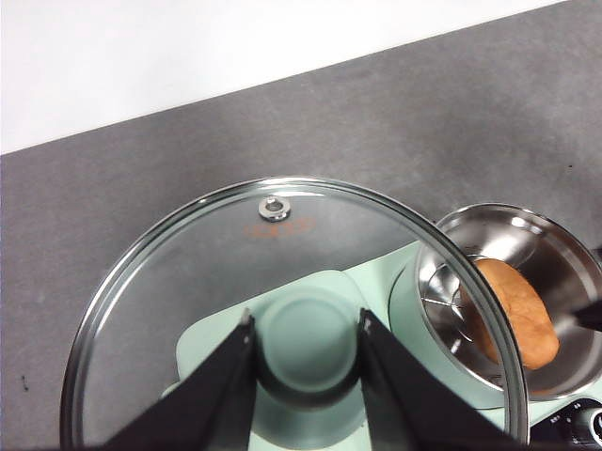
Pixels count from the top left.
Which has the larger depth value, the surface at column 133, row 136 or the surface at column 520, row 313? Reply in plain English. The surface at column 133, row 136 is deeper.
Of the surface at column 84, row 165 and the surface at column 396, row 254, which has the smaller depth? Reply in plain English. The surface at column 396, row 254, it seems.
quick check: the surface at column 417, row 314 or the surface at column 324, row 287 closer to cam? Reply in plain English. I'd say the surface at column 324, row 287.
camera to the surface at column 445, row 276 distance pls
Reply in plain English. 34.8 cm, roughly.
How long would a straight line from the surface at column 324, row 287 to the surface at column 417, row 314 be? Reply in plain English. About 11.1 cm apart.
Quick check: how far is the surface at column 84, row 165 from the surface at column 133, row 136? Reply in plain English. About 6.9 cm apart.
